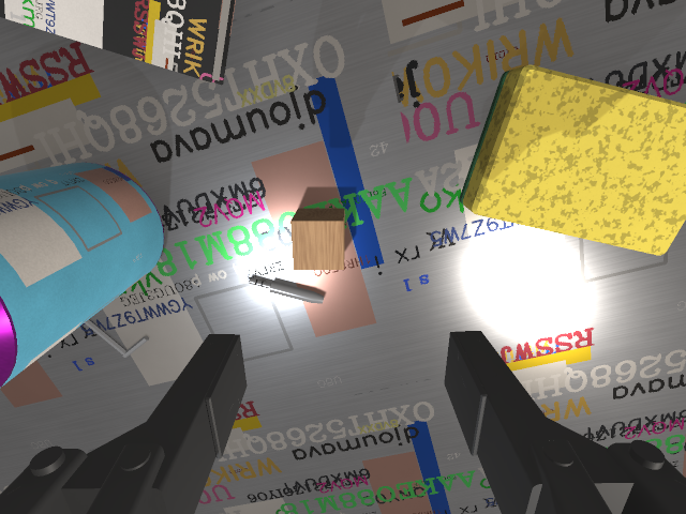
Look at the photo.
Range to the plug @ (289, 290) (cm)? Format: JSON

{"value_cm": 22.1}

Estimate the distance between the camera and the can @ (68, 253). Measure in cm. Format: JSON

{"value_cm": 14.2}

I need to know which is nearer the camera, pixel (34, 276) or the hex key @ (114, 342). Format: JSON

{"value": "pixel (34, 276)"}

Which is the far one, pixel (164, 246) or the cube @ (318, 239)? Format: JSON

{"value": "pixel (164, 246)"}

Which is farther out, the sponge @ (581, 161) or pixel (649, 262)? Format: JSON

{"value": "pixel (649, 262)"}

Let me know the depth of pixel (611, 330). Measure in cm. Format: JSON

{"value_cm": 23.4}

